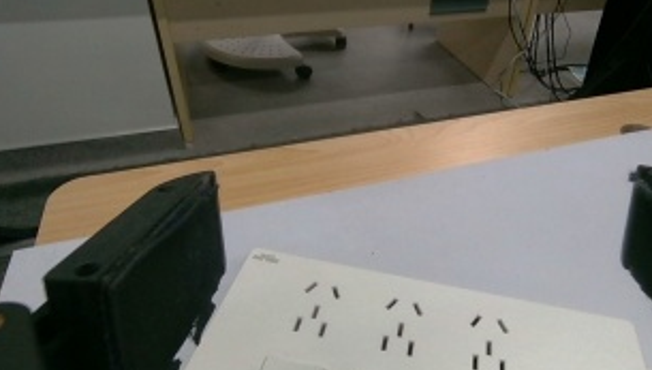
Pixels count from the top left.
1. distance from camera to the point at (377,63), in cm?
193.6
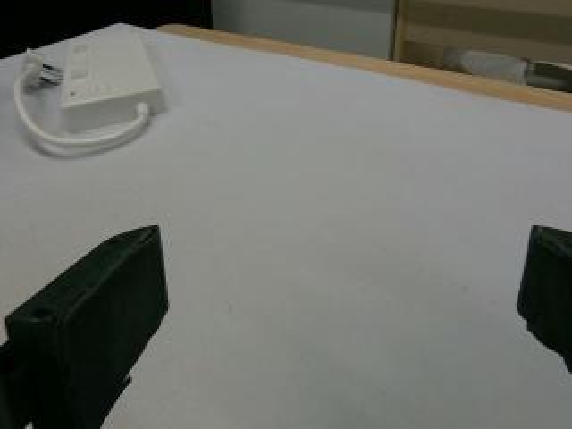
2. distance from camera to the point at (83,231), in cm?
25.2
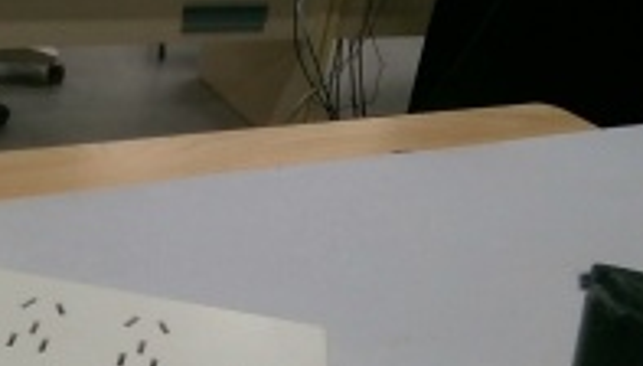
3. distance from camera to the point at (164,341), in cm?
27.7
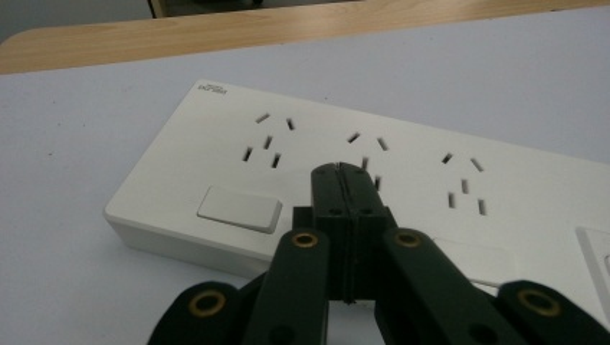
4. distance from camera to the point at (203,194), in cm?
12.1
